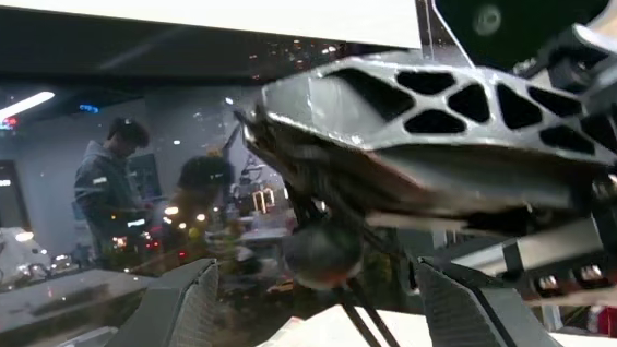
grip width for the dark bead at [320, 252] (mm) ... 17
